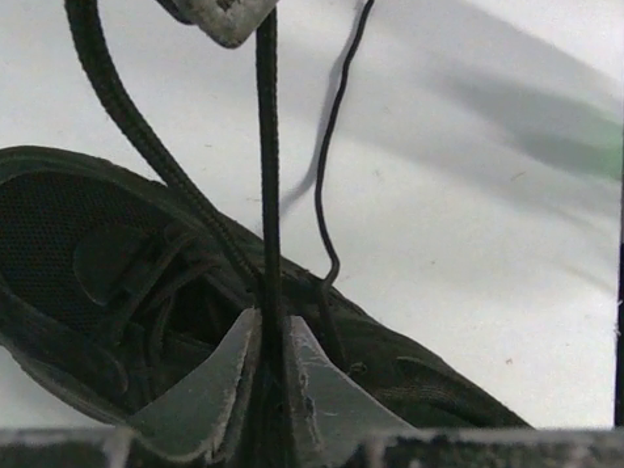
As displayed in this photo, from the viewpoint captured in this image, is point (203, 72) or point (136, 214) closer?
point (136, 214)

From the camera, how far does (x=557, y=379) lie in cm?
32.3

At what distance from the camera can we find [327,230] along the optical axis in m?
0.307

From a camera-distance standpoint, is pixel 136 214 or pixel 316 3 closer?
pixel 136 214

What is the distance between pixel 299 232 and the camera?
302 mm

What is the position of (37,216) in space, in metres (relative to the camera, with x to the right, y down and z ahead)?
(-0.100, -0.006, 0.200)

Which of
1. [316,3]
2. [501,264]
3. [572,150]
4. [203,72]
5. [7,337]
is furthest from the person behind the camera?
[572,150]

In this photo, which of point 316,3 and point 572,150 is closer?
point 316,3

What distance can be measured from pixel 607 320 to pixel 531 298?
54 millimetres

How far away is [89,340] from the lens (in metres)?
0.191

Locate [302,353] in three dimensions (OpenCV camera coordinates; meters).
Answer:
(-0.002, 0.023, 0.110)

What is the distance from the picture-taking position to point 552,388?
12.56 inches

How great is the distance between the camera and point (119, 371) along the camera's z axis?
188 mm

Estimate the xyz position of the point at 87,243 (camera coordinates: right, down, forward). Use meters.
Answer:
(-0.081, 0.003, 0.198)

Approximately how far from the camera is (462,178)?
350mm

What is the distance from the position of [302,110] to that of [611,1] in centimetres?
29.1

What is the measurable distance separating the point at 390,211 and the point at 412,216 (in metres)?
0.014

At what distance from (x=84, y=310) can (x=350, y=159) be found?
0.184 m

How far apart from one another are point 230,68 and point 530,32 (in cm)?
22.7

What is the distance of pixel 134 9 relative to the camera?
0.316 meters

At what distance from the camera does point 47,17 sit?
29.7 centimetres

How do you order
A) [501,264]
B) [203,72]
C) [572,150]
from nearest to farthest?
[203,72], [501,264], [572,150]

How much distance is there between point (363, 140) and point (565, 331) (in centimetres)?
16.2
